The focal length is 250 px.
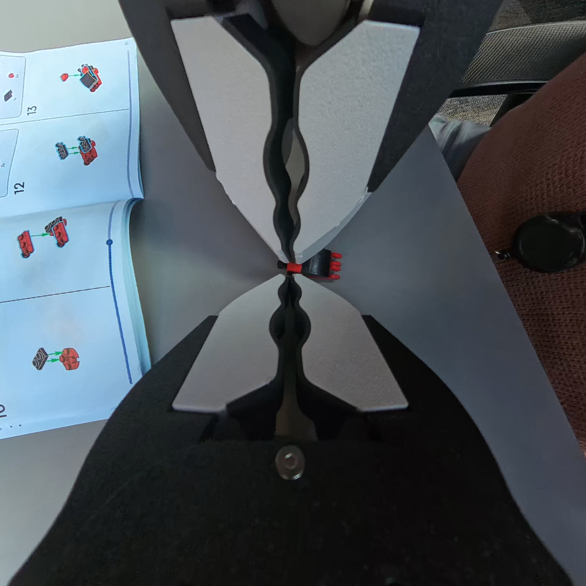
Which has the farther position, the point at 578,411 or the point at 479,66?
the point at 479,66

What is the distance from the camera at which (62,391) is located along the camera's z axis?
0.416ft

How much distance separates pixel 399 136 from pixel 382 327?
0.061 meters

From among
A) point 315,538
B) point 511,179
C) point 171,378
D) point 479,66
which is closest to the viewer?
point 315,538

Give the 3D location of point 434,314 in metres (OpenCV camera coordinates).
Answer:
(0.082, 0.012, 0.143)

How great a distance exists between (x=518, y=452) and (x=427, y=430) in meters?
0.120

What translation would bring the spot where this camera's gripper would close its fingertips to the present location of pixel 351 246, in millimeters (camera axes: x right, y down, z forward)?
(37, -19, 8)

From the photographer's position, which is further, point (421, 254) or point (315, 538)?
point (421, 254)

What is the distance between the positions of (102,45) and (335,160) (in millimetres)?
233

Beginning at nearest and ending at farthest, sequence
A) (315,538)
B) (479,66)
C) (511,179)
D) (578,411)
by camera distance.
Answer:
(315,538) → (578,411) → (511,179) → (479,66)

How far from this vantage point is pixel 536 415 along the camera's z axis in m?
0.131

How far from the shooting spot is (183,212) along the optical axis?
15.6 centimetres

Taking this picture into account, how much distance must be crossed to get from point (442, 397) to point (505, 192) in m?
0.171

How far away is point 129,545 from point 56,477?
13.9cm

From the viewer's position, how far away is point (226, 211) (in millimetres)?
156

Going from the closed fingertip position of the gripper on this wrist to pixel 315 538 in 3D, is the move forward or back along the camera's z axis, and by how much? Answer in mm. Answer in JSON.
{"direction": "back", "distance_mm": 103}

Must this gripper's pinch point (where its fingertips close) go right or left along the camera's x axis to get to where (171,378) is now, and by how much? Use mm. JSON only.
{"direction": "left", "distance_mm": 34}

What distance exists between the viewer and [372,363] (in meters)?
0.076

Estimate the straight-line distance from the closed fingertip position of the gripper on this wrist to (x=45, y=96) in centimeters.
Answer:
22.0

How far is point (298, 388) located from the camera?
78 mm

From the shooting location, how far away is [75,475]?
0.413ft

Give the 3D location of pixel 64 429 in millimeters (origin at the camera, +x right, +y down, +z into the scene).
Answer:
(-121, 72, 130)

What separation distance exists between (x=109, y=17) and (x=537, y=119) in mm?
315

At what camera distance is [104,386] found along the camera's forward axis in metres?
0.128

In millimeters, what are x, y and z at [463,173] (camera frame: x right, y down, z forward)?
(146, -103, 211)

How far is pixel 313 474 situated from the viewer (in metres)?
0.048

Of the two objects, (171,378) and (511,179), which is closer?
(171,378)
